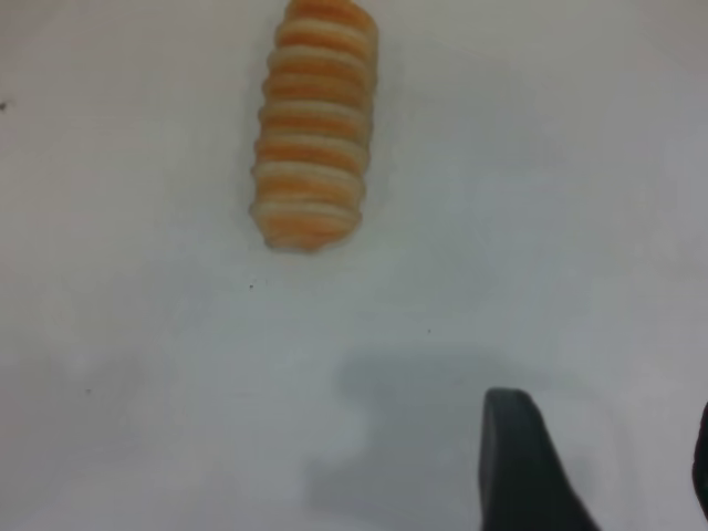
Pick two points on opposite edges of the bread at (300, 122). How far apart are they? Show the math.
Real size ≈ 6.3 cm
Endpoints: (259, 118), (372, 130)
Apparent size = √((372 - 259)² + (130 - 118)²) = 114 px
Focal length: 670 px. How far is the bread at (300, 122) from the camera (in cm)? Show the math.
Distance = focal length × real size / apparent size = 670 × 6.3 / 114 = 37.0 cm
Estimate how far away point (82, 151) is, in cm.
39.2
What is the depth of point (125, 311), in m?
0.379
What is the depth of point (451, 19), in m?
0.421
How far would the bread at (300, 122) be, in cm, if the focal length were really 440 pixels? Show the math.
Distance = focal length × real size / apparent size = 440 × 6.3 / 114 = 24.3 cm
